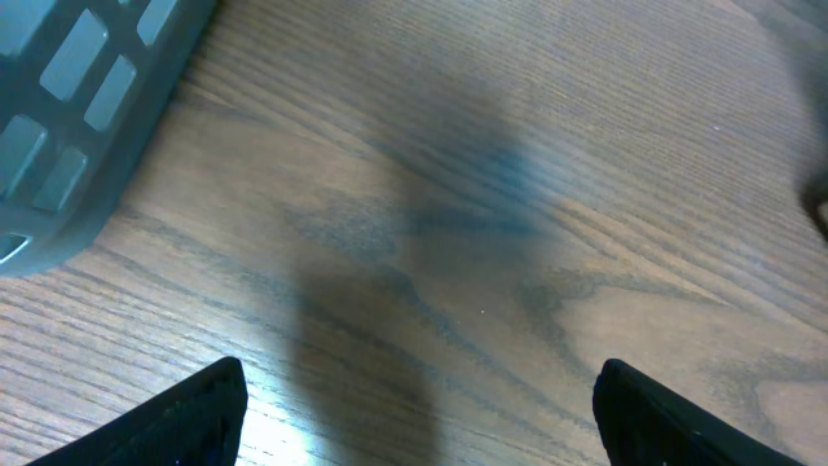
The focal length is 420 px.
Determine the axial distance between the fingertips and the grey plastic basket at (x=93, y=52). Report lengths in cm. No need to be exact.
7 cm
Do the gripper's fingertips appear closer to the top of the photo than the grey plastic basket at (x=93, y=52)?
no
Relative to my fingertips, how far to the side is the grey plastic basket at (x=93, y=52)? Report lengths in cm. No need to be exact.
10 cm left
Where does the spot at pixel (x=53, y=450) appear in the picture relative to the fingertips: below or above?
below
